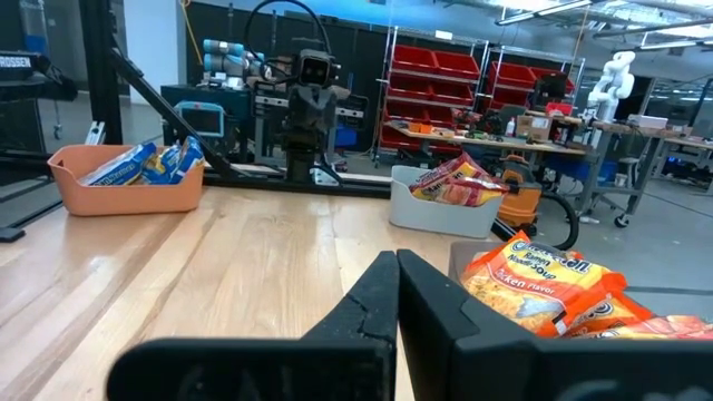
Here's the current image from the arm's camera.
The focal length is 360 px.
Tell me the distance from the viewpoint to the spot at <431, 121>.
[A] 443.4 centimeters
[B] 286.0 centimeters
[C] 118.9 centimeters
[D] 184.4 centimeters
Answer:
[A]
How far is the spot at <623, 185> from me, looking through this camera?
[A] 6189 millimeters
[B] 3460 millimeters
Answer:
[B]
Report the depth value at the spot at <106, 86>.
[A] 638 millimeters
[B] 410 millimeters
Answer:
[A]
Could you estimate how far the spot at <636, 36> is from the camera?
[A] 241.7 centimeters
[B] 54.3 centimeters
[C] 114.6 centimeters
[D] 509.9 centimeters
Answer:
[D]
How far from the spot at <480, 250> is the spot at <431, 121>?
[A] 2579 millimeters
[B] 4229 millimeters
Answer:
[B]
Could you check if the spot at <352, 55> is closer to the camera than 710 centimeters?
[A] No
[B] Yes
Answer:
[B]
